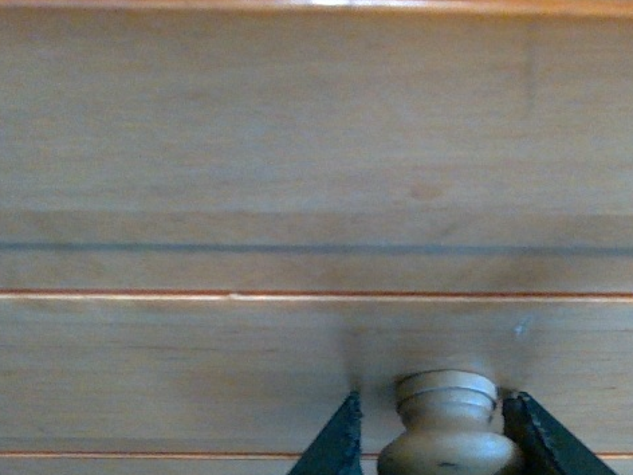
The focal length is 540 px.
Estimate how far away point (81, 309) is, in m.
0.074
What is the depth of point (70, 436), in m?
0.115
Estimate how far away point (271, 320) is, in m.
0.076
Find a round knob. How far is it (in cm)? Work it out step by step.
Pixel: (449, 463)
Edges: (407, 429), (522, 460)
Size in the image = √((522 - 407)² + (460 - 429)²) = 119 px
True size ≈ 1.9 cm
Depth = focal length · true size / size in the image = 540 · 1.9 / 119 = 8.6 cm
